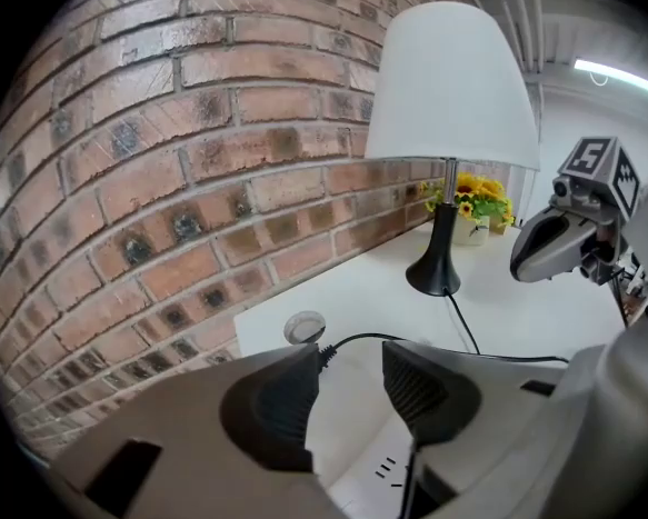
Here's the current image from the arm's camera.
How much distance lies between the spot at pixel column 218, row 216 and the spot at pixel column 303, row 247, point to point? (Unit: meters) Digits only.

0.137

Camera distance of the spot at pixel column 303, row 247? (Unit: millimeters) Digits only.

282

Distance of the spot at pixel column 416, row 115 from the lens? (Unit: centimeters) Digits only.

9.4

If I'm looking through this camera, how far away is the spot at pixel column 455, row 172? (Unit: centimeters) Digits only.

16.2

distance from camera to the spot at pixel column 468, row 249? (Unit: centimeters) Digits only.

30.5

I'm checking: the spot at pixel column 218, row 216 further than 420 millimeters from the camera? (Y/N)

N.

